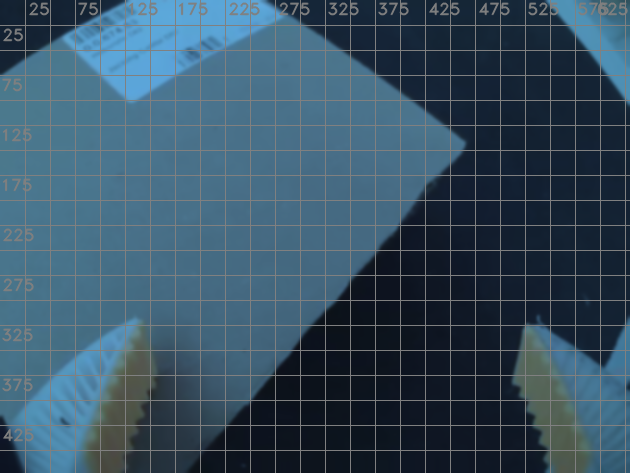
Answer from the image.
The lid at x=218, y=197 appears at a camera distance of 18.0 cm.
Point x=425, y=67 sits 35.0 cm from the camera.
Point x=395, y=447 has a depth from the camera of 23.7 cm.
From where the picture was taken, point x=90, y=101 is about 18.0 cm away.
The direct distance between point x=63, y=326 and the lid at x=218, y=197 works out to 6.9 cm.
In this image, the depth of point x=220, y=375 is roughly 15.4 cm.
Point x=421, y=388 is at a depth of 25.6 cm.
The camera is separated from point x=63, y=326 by 14.3 cm.
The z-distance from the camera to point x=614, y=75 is 51.6 cm.
